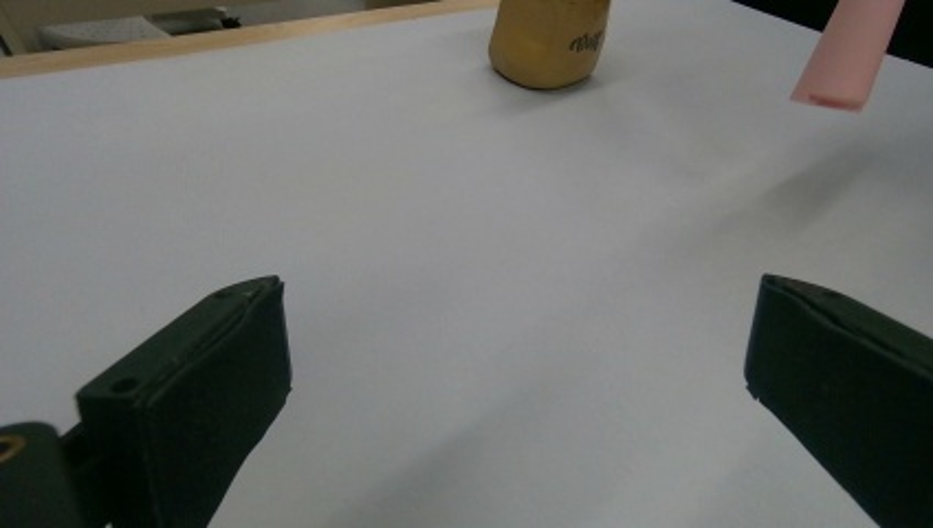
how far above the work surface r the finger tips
~0.063 m
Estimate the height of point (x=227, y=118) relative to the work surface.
~0.000 m
